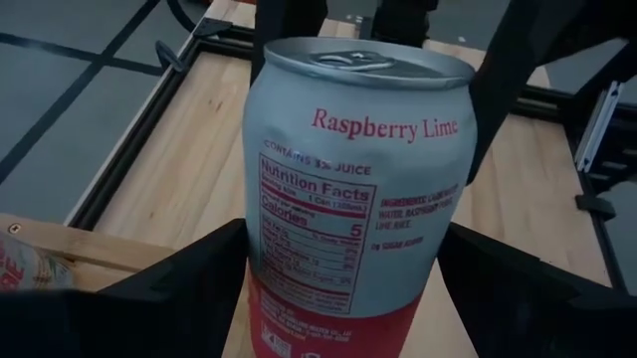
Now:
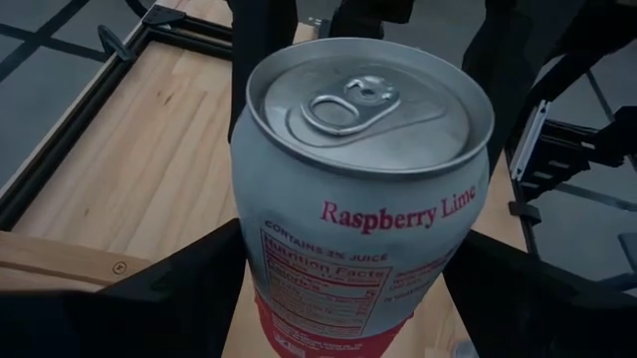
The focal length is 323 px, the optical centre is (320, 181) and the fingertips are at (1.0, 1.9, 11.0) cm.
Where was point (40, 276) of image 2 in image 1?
[114, 271]
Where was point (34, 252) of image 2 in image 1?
[110, 249]
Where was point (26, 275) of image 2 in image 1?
[104, 270]
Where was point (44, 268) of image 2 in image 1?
[116, 263]
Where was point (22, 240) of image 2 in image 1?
[102, 238]
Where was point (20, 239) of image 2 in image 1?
[100, 237]
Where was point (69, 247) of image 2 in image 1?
[137, 244]
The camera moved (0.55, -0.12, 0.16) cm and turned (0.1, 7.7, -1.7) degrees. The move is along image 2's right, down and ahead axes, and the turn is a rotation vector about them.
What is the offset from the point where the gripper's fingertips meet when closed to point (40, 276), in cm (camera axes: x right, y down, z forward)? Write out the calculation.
In image 1: (114, 271)
Lens distortion: small
Corrected for the turn = (114, 271) rotated by (-0.1, -7.7, 1.7) degrees = (44, 274)
Disparity in x = 44 - 40 = 4 px, too small to triangulate
Estimated depth ≈ 21.6 cm
Right of the camera ≈ -19.0 cm
Down from the camera ≈ 6.5 cm
Offset = (right, down, depth) - fingertips = (-19.0, 6.5, 21.6) - (1.0, 1.9, 11.0) = (-20.0, 4.6, 10.6) cm
Between the fingers? no
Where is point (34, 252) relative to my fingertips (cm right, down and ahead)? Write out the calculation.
In image 1: (110, 249)
Lens distortion: small
Corrected for the turn = (110, 249) rotated by (-0.1, -7.7, 1.7) degrees = (40, 249)
Disparity in x = 40 - 34 = 6 px, too small to triangulate
Estimated depth ≈ 22.1 cm
Right of the camera ≈ -19.9 cm
Down from the camera ≈ 4.9 cm
Offset = (right, down, depth) - fingertips = (-19.9, 4.9, 22.1) - (1.0, 1.9, 11.0) = (-20.9, 3.0, 11.1) cm
Between the fingers? no
